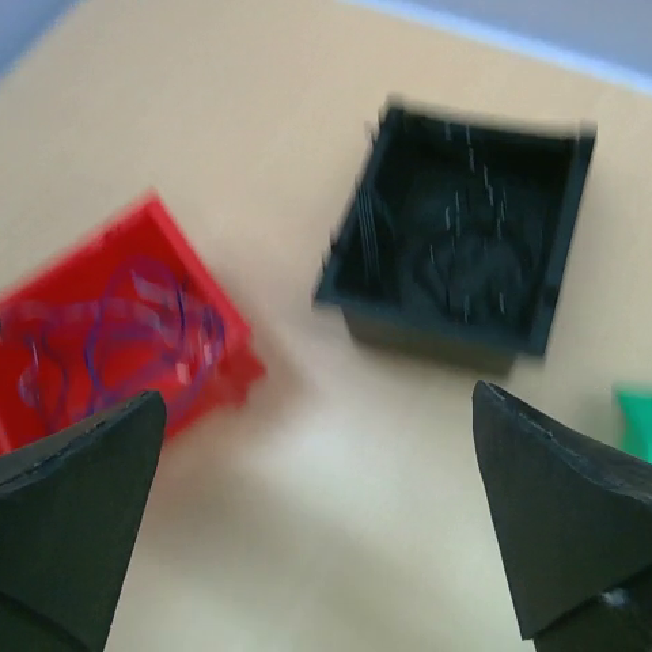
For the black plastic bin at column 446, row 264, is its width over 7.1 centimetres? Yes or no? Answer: Yes.
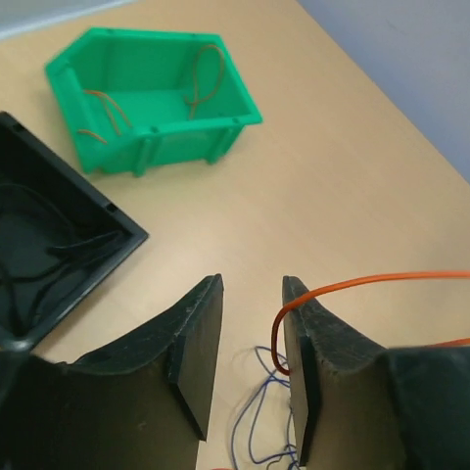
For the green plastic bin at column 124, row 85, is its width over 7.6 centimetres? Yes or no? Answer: Yes.
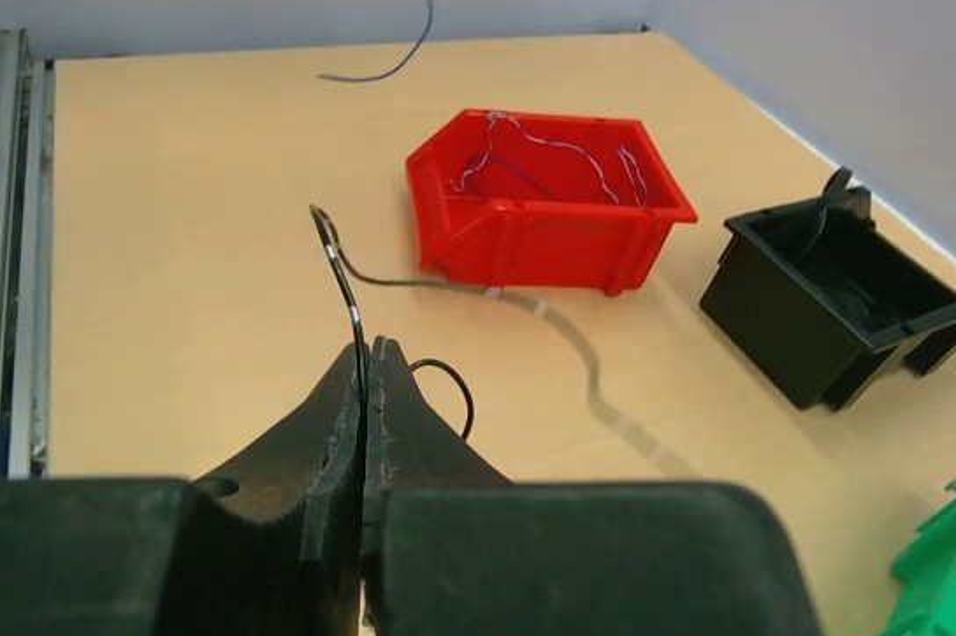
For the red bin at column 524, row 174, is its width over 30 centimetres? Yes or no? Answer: No.
